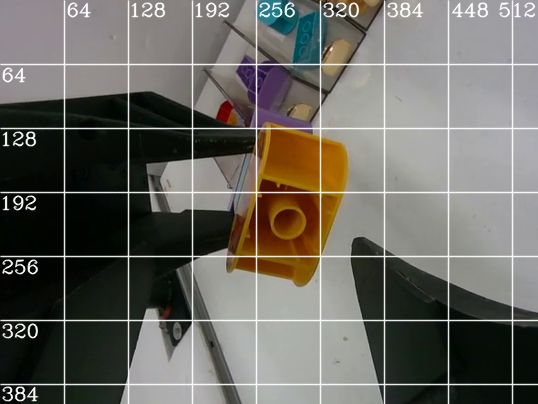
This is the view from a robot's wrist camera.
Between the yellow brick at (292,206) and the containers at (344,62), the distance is 32.6 centimeters.
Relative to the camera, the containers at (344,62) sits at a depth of 40.7 centimeters.
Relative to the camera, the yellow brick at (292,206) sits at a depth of 13.3 centimeters.
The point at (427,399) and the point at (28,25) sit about 74.0 centimeters from each other.
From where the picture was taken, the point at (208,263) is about 60.4 centimeters away.
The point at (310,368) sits 40.8 centimeters from the camera.
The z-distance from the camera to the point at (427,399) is 8.2 centimeters.
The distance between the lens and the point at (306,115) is 42.9 centimeters.
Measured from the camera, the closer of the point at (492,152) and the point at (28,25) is the point at (492,152).
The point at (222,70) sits 65.2 centimeters from the camera.
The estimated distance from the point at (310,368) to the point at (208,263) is 26.1 centimeters.
